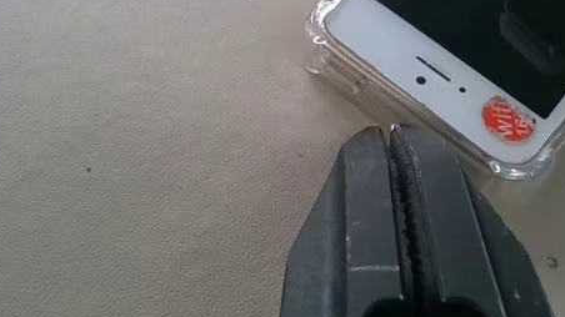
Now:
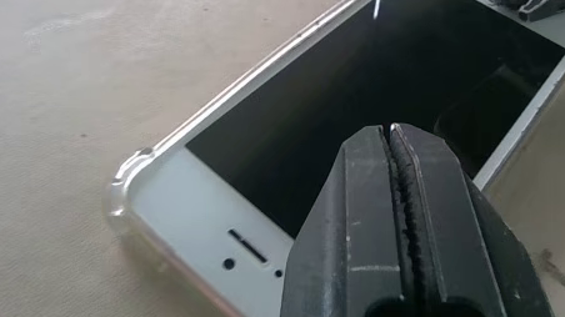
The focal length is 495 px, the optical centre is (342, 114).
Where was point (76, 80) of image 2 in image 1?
out of view
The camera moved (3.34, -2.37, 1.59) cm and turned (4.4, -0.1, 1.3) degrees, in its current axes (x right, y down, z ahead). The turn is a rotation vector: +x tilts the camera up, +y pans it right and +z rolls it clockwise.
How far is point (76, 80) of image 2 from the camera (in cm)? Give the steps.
Same point in image 1: out of view, so can't triangulate
Estimated depth ≈ 11.5 cm
